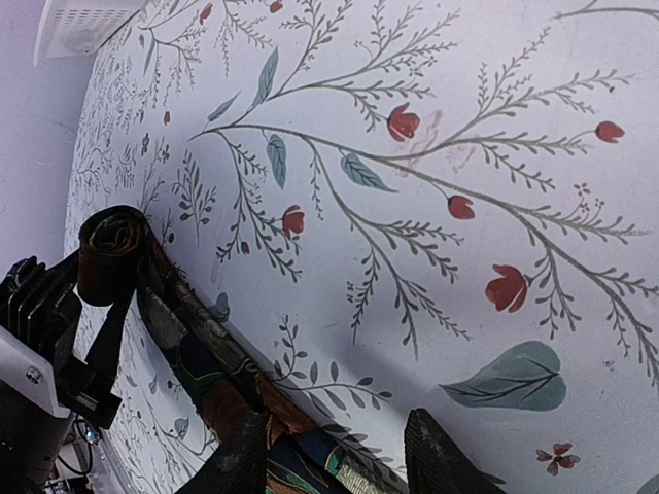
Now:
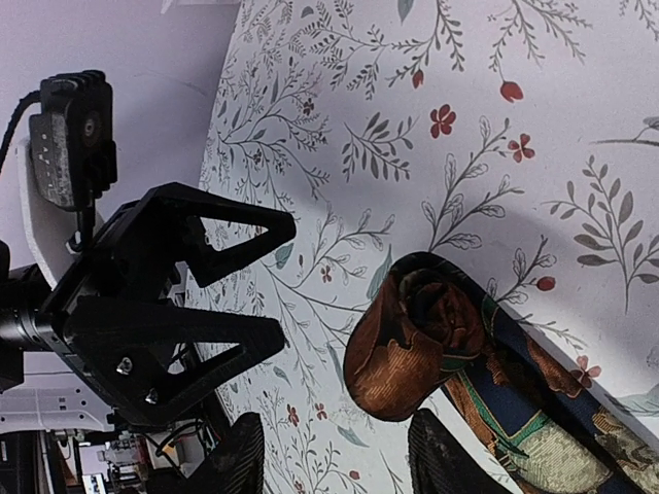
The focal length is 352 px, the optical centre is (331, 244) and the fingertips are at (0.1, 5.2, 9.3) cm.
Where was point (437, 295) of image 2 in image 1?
[118, 228]
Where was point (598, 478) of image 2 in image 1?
[180, 334]
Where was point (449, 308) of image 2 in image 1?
[125, 234]
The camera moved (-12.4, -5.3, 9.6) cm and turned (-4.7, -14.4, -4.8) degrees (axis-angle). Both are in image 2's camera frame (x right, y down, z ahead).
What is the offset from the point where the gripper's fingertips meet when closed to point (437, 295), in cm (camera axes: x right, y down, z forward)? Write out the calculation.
Same point in image 1: (118, 228)
Lens distortion: too large to triangulate
Depth ~ 13.7 cm
Right of the camera ~ 4.3 cm
Down from the camera ~ 2.1 cm
Offset = (right, down, depth) - fingertips = (4.3, 2.1, 13.7) - (0.1, 5.2, 9.3) = (4.2, -3.1, 4.4) cm
Between the fingers? no
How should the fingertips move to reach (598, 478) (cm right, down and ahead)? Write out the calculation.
Same point in image 1: (180, 334)
Lens distortion: too large to triangulate
Depth ~ 8.1 cm
Right of the camera ~ 9.6 cm
Down from the camera ~ 8.4 cm
Offset = (right, down, depth) - fingertips = (9.6, 8.4, 8.1) - (0.1, 5.2, 9.3) = (9.5, 3.2, -1.2) cm
Between the fingers? no
